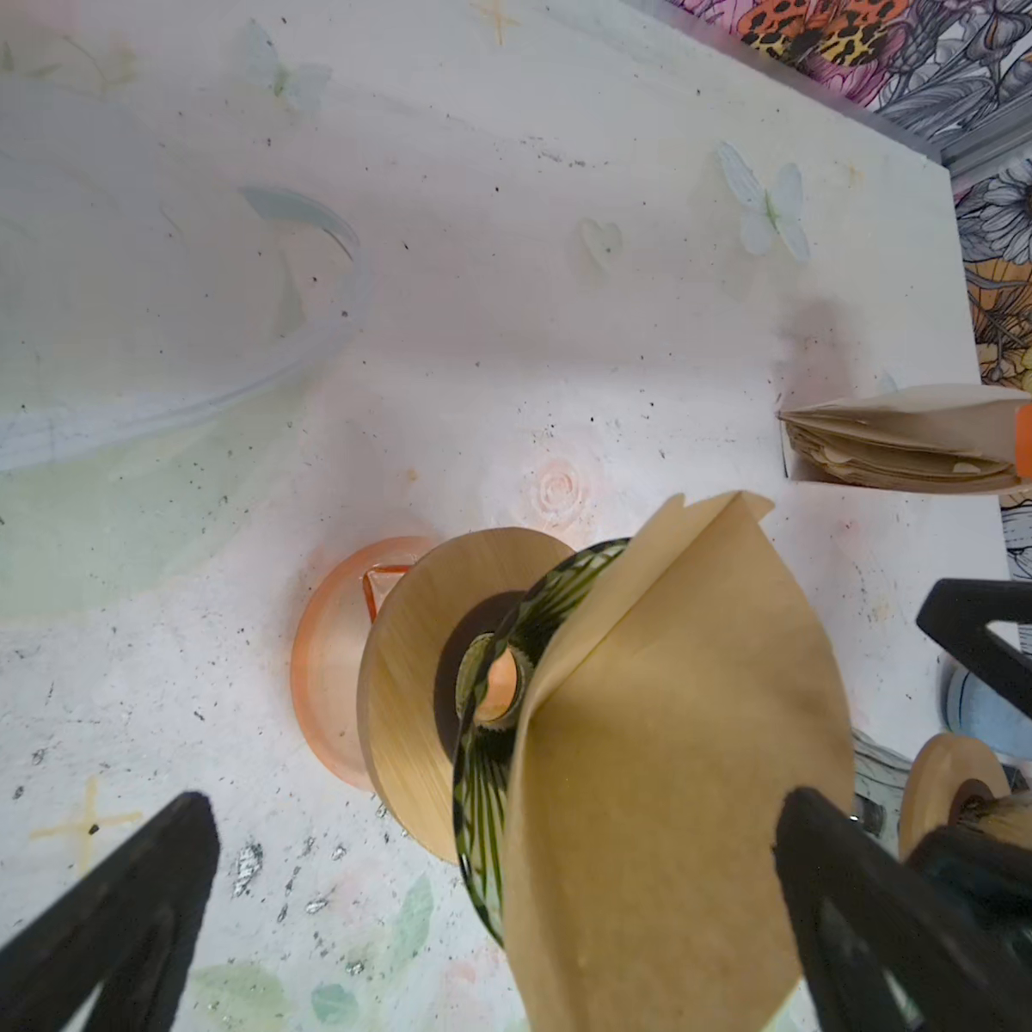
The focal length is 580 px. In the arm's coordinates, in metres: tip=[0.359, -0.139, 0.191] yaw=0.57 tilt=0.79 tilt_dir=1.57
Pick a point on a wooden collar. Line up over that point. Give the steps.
Wooden collar: pixel (410, 678)
Where the gripper would land: (358, 736)
Error right in the image ~ 0.015 m
Error up in the image ~ 0.014 m
Image right, in the arm's axes = (cos(yaw), sin(yaw)) = (cos(0.57), sin(0.57)) = (0.842, 0.540)
Image up, in the arm's axes = (-sin(yaw), cos(yaw)) = (-0.540, 0.842)
Move = error right * image right + error up * image up = 0.015 * (0.842, 0.540) + 0.014 * (-0.540, 0.842) = (0.005, 0.020) m
New position = tip + move = (0.359, -0.139) + (0.005, 0.020) = (0.364, -0.119) m
Length of the move = sqrt(0.005**2 + 0.020**2) = 0.021 m
Already lined up (within 0.02 m)? 0.021 >= 0.02, so no
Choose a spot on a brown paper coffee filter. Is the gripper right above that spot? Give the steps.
Brown paper coffee filter: pixel (661, 760)
Where the gripper would land: (358, 736)
Error right in the image ~ 0.067 m
Error up in the image ~ -0.004 m
Image right, in the arm's axes = (cos(yaw), sin(yaw)) = (cos(0.57), sin(0.57)) = (0.842, 0.540)
Image up, in the arm's axes = (-sin(yaw), cos(yaw)) = (-0.540, 0.842)
Move = error right * image right + error up * image up = 0.067 * (0.842, 0.540) + (-0.004) * (-0.540, 0.842) = (0.059, 0.033) m
New position = tip + move = (0.359, -0.139) + (0.059, 0.033) = (0.418, -0.106) m
Length of the move = sqrt(0.059**2 + 0.033**2) = 0.068 m
Lined up (within 0.02 m)? 0.068 >= 0.02, so no
